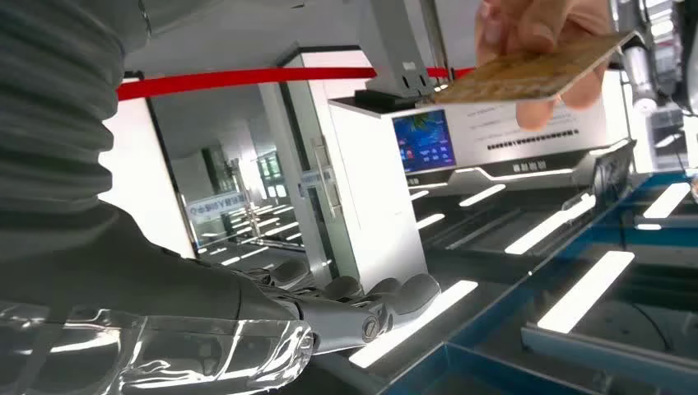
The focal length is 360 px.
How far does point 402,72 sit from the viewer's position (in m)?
1.27

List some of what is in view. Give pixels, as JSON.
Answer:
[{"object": "card", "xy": [535, 69]}]
